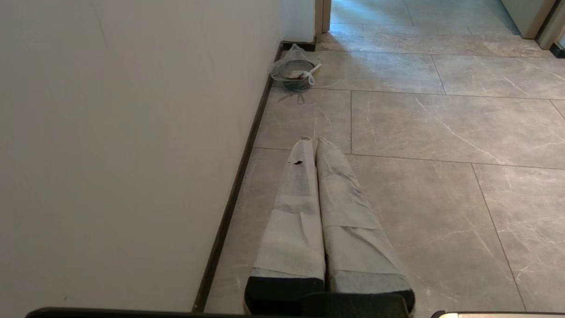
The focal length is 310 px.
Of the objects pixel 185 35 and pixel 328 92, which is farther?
pixel 328 92

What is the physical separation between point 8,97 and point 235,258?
662mm

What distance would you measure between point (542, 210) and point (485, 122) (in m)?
0.42

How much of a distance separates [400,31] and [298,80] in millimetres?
887

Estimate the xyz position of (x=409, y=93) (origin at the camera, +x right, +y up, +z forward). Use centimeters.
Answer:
(56.0, 28.7, 134.9)

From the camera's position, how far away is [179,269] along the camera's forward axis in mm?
641

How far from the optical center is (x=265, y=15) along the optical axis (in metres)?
1.24

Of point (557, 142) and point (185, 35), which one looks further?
point (557, 142)

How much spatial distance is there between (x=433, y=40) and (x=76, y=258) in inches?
74.41

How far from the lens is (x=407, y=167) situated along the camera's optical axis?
3.436ft

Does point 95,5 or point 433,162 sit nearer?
point 95,5

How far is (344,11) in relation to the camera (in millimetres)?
2046

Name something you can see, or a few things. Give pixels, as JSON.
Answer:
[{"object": "white tie", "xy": [311, 79]}]

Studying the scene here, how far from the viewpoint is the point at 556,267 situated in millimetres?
782

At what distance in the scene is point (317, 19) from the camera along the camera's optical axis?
1621 millimetres

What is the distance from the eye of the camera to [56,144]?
13.01 inches

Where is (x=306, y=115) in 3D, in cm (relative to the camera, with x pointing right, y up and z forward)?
(9.6, 17.9, 127.1)

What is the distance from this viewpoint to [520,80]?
138.9 centimetres
